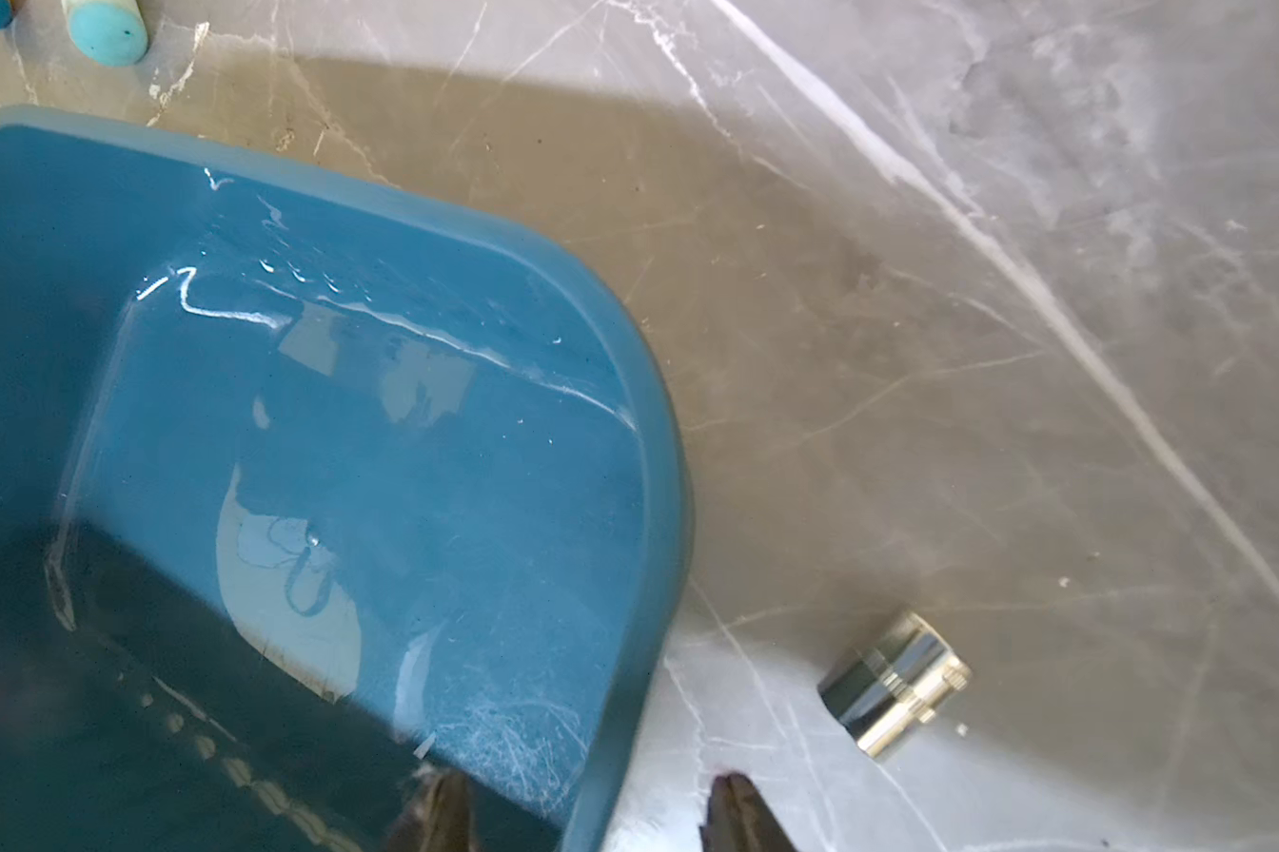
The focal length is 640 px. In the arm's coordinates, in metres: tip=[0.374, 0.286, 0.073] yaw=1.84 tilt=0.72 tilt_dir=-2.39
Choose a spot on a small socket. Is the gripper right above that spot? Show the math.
Small socket: at (888, 691)
Going straight down, the gripper lands at: (575, 806)
Offset right in the picture ≈ 0.046 m
Offset up in the picture ≈ 0.011 m
Picture right, in the arm's axes = (cos(yaw), sin(yaw)) = (cos(1.84), sin(1.84)) = (-0.266, 0.964)
Picture up, in the arm's axes = (-sin(yaw), cos(yaw)) = (-0.964, -0.266)
Move = offset right * picture right + offset up * picture up = 0.046 * (-0.266, 0.964) + 0.011 * (-0.964, -0.266) = (-0.023, 0.041) m
Goal = tip + move = (0.374, 0.286) + (-0.023, 0.041) = (0.351, 0.327) m
Distance to move = sqrt((-0.023)^2 + 0.041^2) = 0.047 m
Lined up (within 0.02 m)? 0.047 >= 0.02, so no
